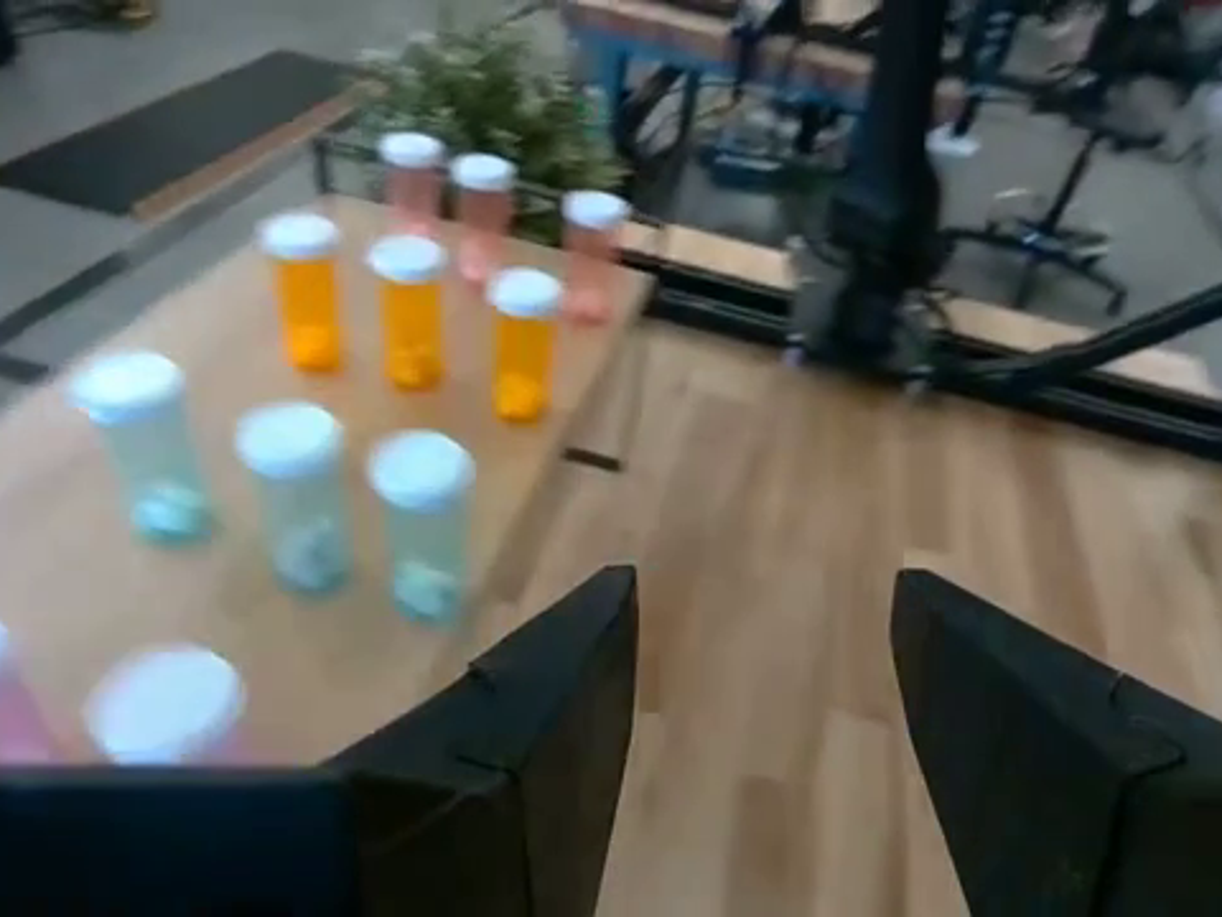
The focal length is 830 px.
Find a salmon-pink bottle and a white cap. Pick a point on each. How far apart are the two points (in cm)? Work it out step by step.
Salmon-pink bottle: pixel (482, 174), depth ~ 39.3 cm
White cap: pixel (166, 704), depth ~ 17.4 cm
Difference across the image ~ 19.0 cm
Depth difference = 39.3 - 17.4 = 21.9 cm
Straight-line distance = sqrt(difference across the image**2 + depth difference**2) = sqrt(19.0**2 + 21.9**2) = 29.0 cm
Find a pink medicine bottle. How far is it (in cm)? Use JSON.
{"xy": [408, 151], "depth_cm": 40.1}
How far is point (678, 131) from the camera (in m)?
2.519
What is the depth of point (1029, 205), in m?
3.112
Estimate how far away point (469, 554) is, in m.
0.294
